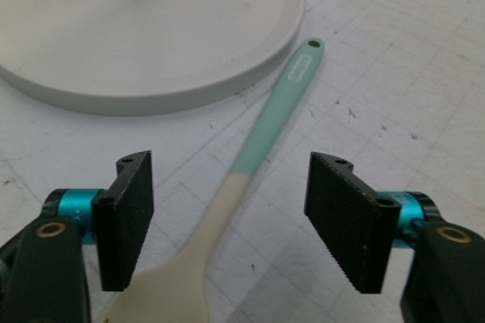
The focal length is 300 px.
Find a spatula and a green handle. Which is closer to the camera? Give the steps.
Spatula: at (162, 299), depth ~ 10.1 cm
Green handle: at (303, 65), depth ~ 16.3 cm
Comparison: 10.1 < 16.3
Closer to the camera: spatula
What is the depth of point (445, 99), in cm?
15.7
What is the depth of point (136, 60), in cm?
15.2
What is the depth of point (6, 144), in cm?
13.5
